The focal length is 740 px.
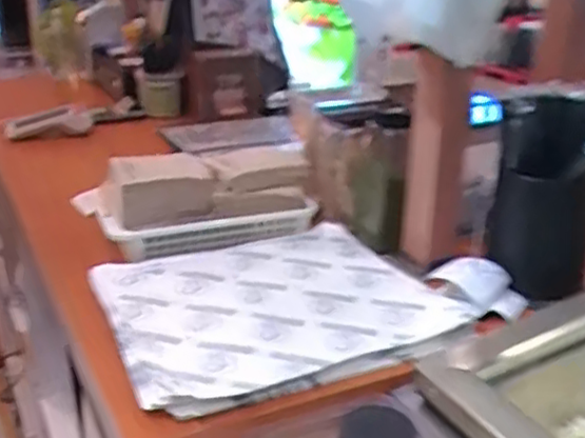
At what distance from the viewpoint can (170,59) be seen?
1742 millimetres

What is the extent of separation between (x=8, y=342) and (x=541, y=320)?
200.5 cm

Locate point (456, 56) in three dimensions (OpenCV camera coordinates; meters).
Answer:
(0.184, -0.182, 0.831)

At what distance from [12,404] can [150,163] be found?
1.425 m

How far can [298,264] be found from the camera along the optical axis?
0.979 m

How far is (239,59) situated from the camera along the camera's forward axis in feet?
5.372

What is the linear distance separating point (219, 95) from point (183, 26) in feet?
0.567

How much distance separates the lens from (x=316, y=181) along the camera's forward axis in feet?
3.584

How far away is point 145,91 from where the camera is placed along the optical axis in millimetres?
1672

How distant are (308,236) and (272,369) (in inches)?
13.26

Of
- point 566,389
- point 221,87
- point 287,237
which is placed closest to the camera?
point 566,389

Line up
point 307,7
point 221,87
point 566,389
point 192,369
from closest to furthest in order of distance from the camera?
point 192,369 < point 566,389 < point 221,87 < point 307,7

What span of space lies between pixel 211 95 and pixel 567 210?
99.2 centimetres

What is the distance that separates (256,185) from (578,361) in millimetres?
481

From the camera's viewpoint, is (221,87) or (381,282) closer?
(381,282)

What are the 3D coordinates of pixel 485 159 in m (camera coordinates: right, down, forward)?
(0.272, -0.084, 1.049)

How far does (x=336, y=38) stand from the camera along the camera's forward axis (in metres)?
2.789

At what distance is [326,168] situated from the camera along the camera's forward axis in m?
1.080

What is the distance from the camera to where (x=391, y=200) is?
1019 millimetres

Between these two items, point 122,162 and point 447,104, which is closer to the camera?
point 447,104

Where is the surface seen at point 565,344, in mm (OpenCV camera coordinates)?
(290, 134, 794)

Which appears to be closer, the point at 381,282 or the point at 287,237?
the point at 381,282

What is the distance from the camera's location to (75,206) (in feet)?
3.995
